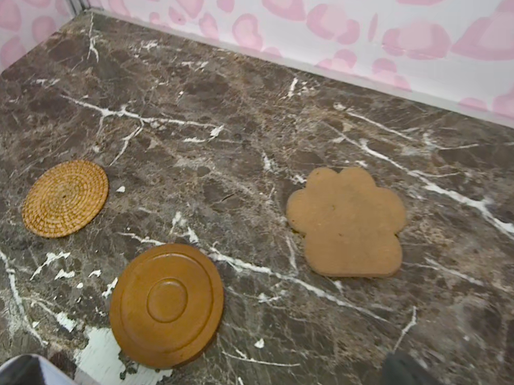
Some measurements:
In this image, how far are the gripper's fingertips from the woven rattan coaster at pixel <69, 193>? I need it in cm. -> 37.8cm.
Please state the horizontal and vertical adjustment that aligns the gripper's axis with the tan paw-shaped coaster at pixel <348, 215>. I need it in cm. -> 14.8cm right, then 11.2cm down.
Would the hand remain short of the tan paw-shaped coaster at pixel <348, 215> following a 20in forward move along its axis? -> No.
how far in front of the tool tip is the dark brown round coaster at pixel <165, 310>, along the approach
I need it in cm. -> 17.9cm.
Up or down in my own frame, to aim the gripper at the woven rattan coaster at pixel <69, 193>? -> Down.
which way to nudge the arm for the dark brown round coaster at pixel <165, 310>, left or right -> Left.
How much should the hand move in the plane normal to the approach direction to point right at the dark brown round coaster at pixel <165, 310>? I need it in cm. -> 3.7cm left, then 16.9cm down.
